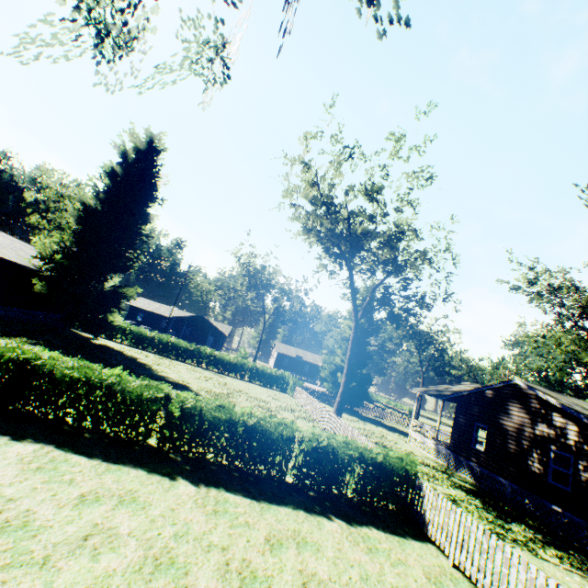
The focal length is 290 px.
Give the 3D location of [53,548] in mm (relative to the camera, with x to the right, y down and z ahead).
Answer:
(-3783, 4014, 4629)

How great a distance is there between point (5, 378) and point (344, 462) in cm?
1057

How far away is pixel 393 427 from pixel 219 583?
1292 inches

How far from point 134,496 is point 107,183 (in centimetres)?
2572

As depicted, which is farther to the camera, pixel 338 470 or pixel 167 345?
pixel 167 345

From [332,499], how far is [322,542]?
2709 millimetres

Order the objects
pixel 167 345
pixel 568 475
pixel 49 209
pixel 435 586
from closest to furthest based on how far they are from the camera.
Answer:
pixel 435 586 < pixel 568 475 < pixel 167 345 < pixel 49 209

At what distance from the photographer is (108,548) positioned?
4957 mm

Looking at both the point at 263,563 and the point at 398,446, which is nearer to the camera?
the point at 263,563

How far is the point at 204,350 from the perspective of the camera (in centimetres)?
3372

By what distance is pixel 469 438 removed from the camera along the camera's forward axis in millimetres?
19875

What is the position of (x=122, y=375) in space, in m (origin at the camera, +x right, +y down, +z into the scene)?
(-5.60, 2.66, 9.61)

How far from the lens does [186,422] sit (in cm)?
985

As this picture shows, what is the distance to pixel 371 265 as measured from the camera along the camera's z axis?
30.9 metres

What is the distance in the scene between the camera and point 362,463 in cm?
983

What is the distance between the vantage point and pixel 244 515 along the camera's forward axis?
7148 millimetres

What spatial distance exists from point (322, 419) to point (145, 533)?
16.6m

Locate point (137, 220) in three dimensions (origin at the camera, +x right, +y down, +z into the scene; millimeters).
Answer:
(-14269, -6737, 26781)

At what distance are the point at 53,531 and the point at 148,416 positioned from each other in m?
3.99

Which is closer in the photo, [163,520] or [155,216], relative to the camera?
[163,520]

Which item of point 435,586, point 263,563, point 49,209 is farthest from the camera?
point 49,209

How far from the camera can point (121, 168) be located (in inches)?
1029

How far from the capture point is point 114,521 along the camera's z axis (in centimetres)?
562
